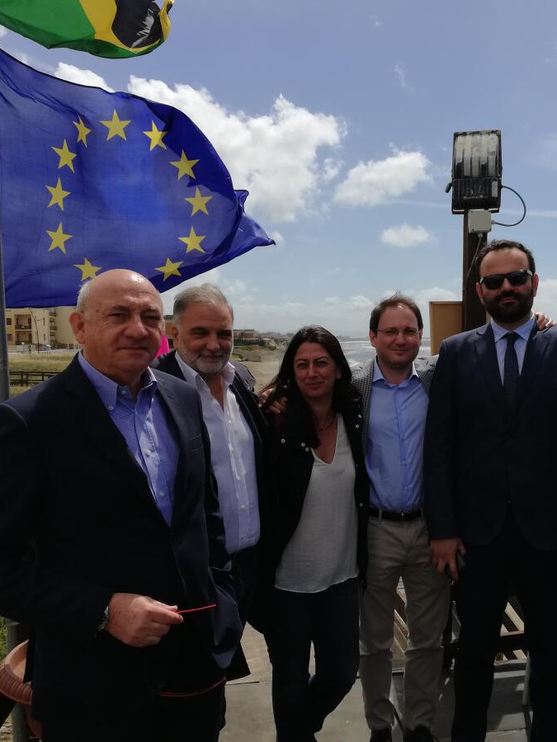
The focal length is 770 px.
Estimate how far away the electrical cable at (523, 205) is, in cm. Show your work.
Edge pixels: (513, 187), (503, 227)
Actual span ≈ 19.5 cm
Span in the image = √((513 − 503)² + (227 − 187)²) = 41 px
Distance = focal length × actual span / span in the image = 770 × 19.5 / 41 = 366.2 cm
